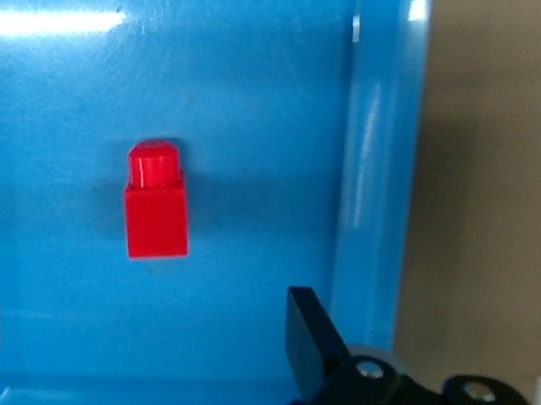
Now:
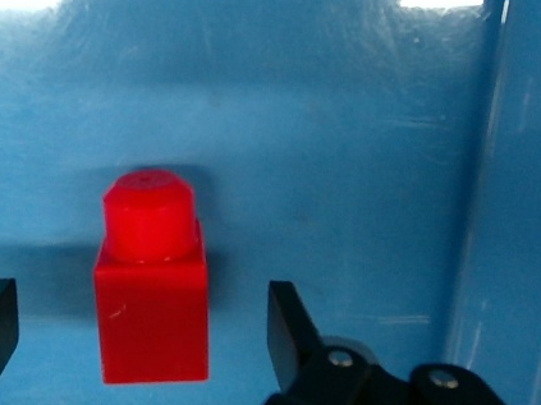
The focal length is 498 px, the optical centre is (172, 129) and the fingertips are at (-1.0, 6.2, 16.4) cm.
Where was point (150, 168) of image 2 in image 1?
[154, 138]
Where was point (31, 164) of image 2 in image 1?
[85, 138]
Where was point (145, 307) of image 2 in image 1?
[152, 212]
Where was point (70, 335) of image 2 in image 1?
[107, 244]
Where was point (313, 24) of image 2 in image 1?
[247, 56]
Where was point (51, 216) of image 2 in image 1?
[96, 170]
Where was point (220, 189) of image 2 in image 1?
[196, 152]
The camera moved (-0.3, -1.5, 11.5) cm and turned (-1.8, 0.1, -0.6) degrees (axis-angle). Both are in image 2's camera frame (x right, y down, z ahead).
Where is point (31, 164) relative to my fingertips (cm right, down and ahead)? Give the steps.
In image 1: (85, 138)
Lens distortion: small
With the camera's turn undone = (85, 138) rotated by (1.8, -0.1, 0.6) degrees = (84, 121)
Shift in x = 84 - 31 = 53 px
Pixels from centre = 84 - 172 = -88 px
Depth = (focal length * move right - pixels from centre * move ahead) / shift = (498 * (-0.3) - (-88) * 11.5) / 53 = (-149.4 - (-1012)) / 53 = 862.6 / 53 = 16.3 cm
Right of the camera = (x - centre x) * depth / focal length = (31 - 172) * 16.3 / 498 = -4.6 cm
Down from the camera = (y - centre y) * depth / focal length = (164 - 129) * 16.3 / 498 = 1.1 cm
Offset = (right, down, depth) - fingertips = (-4.6, 1.1, 16.3) - (-1.0, 6.2, 16.4) = (-3.6, -5.1, -0.1) cm
Between the fingers? no
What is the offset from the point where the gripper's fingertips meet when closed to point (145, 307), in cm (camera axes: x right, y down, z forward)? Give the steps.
In image 1: (152, 212)
Lens distortion: small
With the camera's turn undone = (152, 212) rotated by (1.8, -0.1, 0.6) degrees = (150, 196)
Shift in y = 196 - 307 = -111 px
Pixels from centre = 196 - 129 = 67 px
Depth = (focal length * move down - pixels from centre * move ahead) / shift = (498 * (-1.5) - 67 * 11.5) / (-111) = (-747 - 770.5) / (-111) = -1517.5 / (-111) = 13.7 cm
Right of the camera = (x - centre x) * depth / focal length = (145 - 172) * 13.7 / 498 = -0.7 cm
Down from the camera = (y - centre y) * depth / focal length = (307 - 129) * 13.7 / 498 = 4.9 cm
Offset = (right, down, depth) - fingertips = (-0.7, 4.9, 13.7) - (-1.0, 6.2, 16.4) = (0.3, -1.3, -2.7) cm
Between the fingers? maybe
